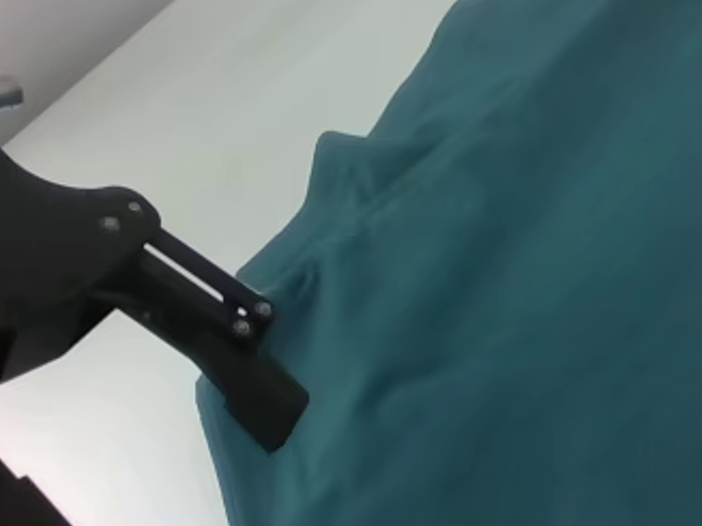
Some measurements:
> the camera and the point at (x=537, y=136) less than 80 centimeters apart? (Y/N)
Y.
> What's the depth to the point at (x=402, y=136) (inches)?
That's 21.4 inches.
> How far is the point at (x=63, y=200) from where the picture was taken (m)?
I'd estimate 0.332 meters.
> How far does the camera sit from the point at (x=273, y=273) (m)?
The camera is 0.531 meters from the point at (x=273, y=273).
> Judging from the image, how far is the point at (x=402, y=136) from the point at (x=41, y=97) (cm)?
Just about 34.7 centimeters.
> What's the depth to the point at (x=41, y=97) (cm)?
Looks like 81.5 centimeters.
